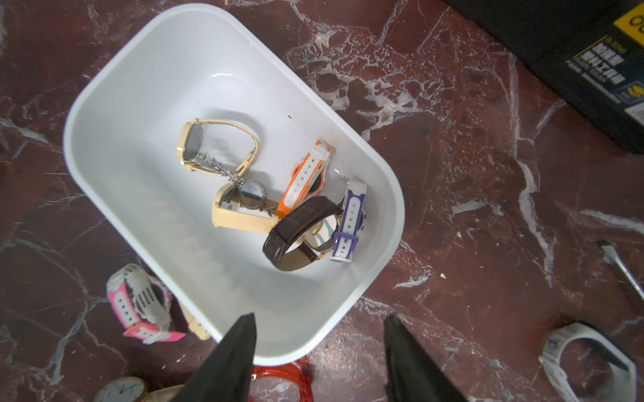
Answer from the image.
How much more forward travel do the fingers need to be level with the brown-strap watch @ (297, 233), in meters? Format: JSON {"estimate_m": 0.074}
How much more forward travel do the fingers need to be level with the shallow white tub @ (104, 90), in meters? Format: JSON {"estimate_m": 0.130}
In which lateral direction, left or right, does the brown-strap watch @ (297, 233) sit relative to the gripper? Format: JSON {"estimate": "left"}
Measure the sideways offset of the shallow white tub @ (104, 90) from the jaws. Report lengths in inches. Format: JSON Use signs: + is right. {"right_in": -6.6}
